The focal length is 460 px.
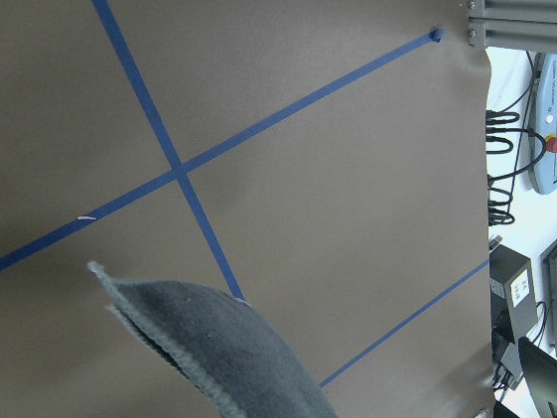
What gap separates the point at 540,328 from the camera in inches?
47.10

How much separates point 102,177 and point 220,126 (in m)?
0.11

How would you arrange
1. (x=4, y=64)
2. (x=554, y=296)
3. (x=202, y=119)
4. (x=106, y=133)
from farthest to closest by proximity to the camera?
1. (x=554, y=296)
2. (x=202, y=119)
3. (x=106, y=133)
4. (x=4, y=64)

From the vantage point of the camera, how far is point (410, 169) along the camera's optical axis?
582mm

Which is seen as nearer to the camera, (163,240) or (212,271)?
(163,240)

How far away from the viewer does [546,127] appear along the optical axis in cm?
83.3

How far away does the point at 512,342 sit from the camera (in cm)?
101.9

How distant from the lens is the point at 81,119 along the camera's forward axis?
365mm

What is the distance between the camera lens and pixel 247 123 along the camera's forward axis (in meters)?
0.44

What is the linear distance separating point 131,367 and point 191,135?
0.818ft

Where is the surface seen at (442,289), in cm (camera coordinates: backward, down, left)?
(-72.2, 12.6, -25.7)

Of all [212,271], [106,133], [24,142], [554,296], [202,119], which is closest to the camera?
[24,142]

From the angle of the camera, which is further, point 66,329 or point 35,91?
point 66,329

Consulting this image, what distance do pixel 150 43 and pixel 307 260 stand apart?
29.7cm

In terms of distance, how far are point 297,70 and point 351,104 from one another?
0.265 ft

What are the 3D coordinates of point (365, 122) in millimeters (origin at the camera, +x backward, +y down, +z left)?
(-515, -96, -97)

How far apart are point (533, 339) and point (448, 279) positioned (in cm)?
66.5

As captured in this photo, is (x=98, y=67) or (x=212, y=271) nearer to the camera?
(x=98, y=67)

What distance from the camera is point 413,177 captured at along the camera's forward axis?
0.59 metres

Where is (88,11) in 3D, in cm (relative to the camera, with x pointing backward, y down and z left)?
(-34.0, -14.5, 13.9)

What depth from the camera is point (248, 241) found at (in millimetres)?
495

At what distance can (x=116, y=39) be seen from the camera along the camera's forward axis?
357mm

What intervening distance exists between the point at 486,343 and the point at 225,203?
660 millimetres
